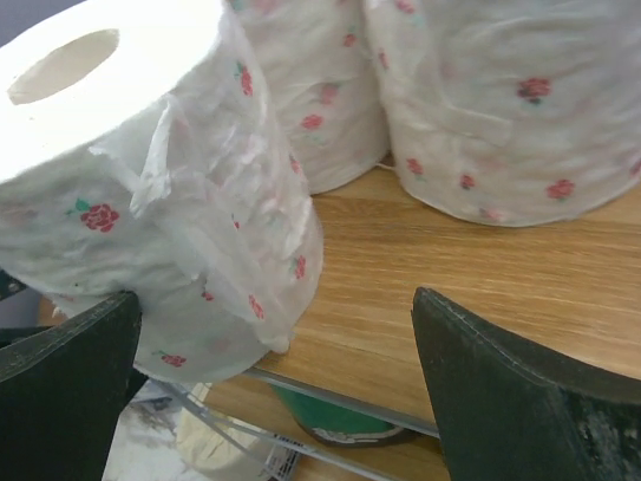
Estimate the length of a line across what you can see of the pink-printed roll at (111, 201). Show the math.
Actual size ~ 14.4 cm
Edge pixels: (35, 26), (190, 382)
Size in the image = sqrt((190 - 35)**2 + (382 - 26)**2) = 388 px
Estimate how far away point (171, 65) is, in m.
0.12
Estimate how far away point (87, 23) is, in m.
0.16
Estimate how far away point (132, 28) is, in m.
0.14
